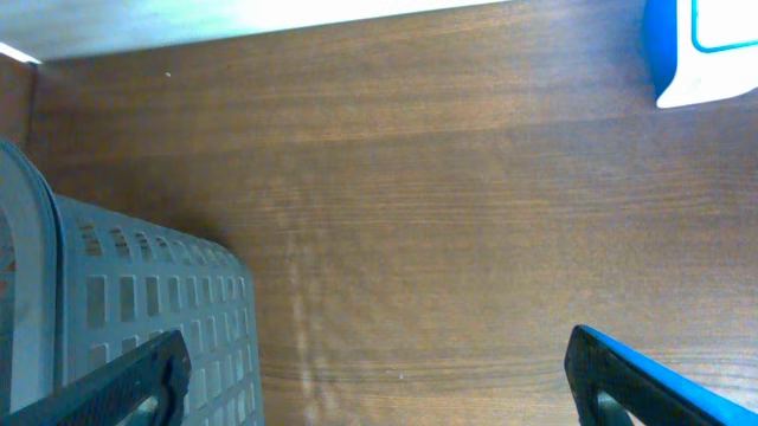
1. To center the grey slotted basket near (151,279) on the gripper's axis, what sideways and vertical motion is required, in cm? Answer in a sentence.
Move the gripper 15.3 cm to the left and 8.0 cm down.
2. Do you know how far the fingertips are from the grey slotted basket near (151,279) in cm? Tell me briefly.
22.1 cm from the fingertips.
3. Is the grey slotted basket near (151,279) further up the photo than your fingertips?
Yes.
